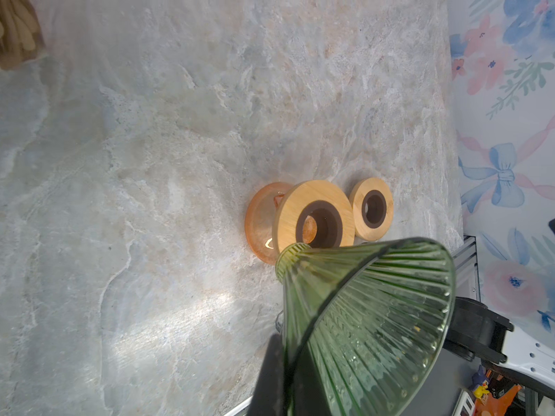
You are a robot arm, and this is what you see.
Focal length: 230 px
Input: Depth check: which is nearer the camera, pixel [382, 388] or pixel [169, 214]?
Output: pixel [382, 388]
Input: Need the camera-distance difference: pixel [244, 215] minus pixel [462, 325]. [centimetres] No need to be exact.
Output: about -5 centimeters
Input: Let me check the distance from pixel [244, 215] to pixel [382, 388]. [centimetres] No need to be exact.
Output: about 23 centimeters
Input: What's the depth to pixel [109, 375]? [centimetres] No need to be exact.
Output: about 24 centimeters
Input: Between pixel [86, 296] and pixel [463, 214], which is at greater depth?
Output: pixel [463, 214]
